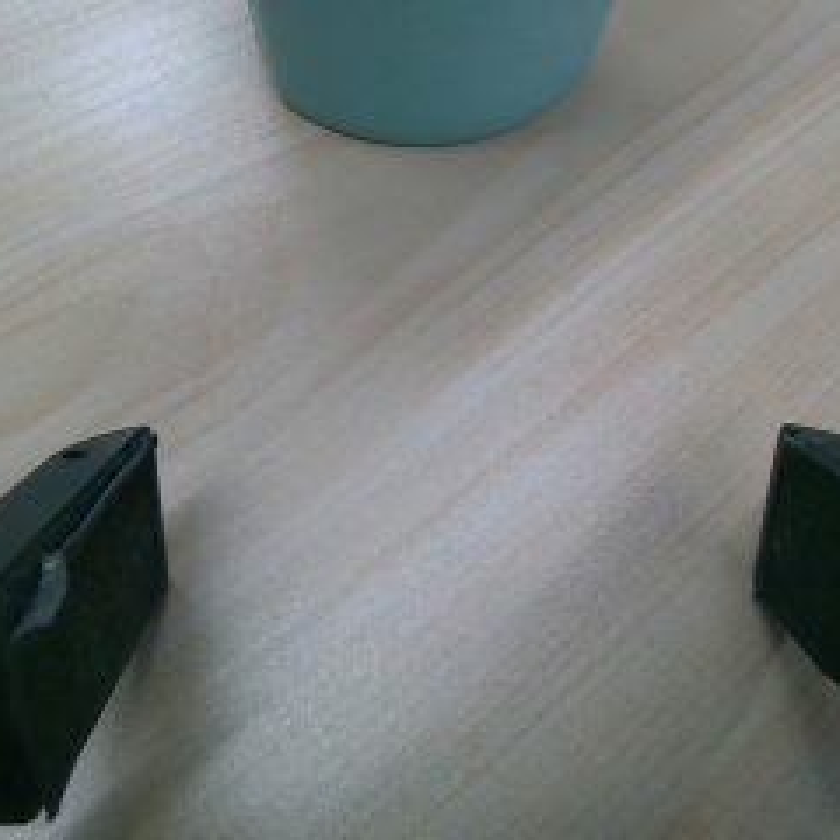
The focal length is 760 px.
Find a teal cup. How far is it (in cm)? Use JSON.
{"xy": [428, 57], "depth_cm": 12.4}
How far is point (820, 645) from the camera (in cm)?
8.0
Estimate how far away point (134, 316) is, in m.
0.124
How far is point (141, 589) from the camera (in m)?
0.085
